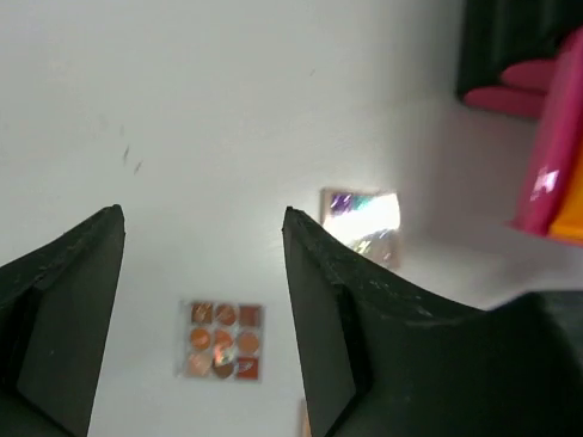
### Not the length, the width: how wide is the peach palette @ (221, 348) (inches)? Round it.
3

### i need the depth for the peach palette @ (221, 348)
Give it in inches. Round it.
16

